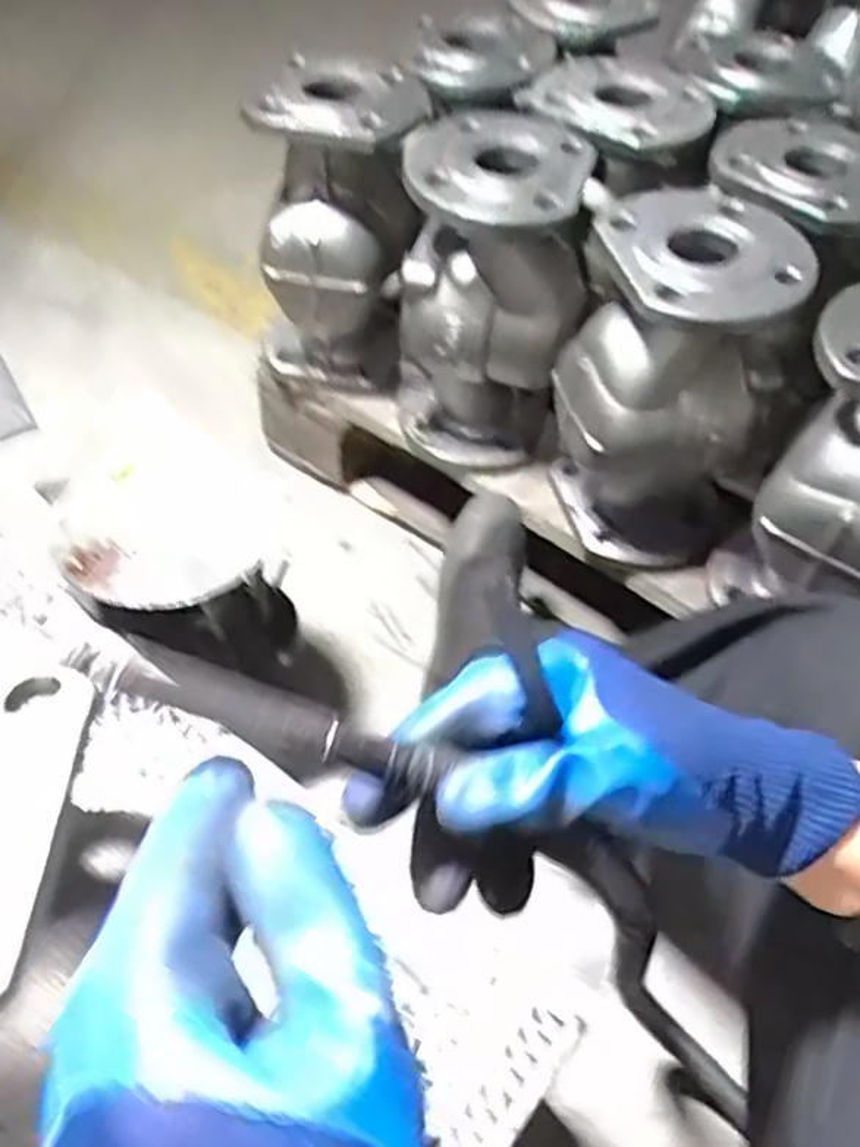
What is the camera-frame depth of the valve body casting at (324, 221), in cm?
88.0
